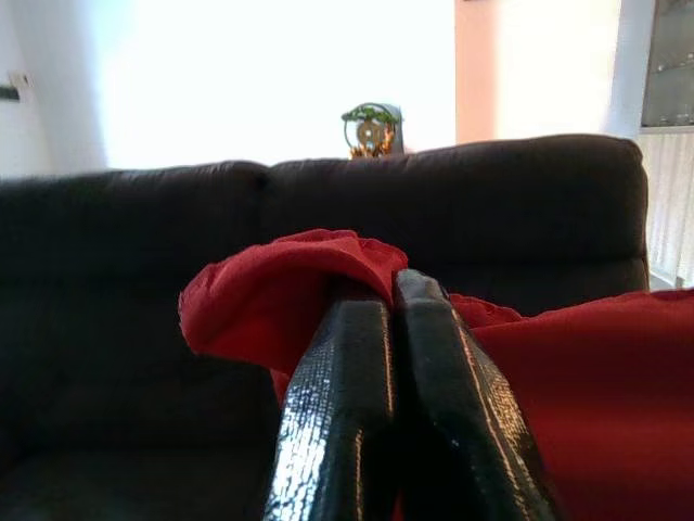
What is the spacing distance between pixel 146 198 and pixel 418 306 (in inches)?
32.82

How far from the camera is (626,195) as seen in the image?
712mm

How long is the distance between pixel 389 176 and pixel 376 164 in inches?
1.62

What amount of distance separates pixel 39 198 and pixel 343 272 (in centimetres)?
93.2

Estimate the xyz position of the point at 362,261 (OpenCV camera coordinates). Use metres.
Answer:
(0.002, 0.000, 0.083)

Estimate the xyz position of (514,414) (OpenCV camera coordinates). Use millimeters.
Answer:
(22, 20, 58)

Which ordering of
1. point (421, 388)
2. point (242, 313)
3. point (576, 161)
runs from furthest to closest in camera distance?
point (576, 161) > point (242, 313) > point (421, 388)

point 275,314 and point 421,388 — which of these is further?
point 275,314

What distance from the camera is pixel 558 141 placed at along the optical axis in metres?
0.734

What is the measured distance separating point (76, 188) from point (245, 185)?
318 mm

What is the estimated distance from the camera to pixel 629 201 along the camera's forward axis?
713 millimetres

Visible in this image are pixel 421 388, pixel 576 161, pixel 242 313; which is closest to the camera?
pixel 421 388

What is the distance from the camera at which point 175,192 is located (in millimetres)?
799

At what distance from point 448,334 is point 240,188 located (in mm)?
774

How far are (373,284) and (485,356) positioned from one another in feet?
0.079

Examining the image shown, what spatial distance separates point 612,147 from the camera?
28.49 inches

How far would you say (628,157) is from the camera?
71.9cm

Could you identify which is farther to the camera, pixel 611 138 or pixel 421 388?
pixel 611 138

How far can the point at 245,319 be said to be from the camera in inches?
3.67

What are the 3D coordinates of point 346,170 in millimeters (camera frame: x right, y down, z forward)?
(-8, -155, 779)

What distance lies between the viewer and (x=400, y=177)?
748 mm

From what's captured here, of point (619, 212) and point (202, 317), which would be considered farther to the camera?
point (619, 212)

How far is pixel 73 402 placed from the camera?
0.787 metres
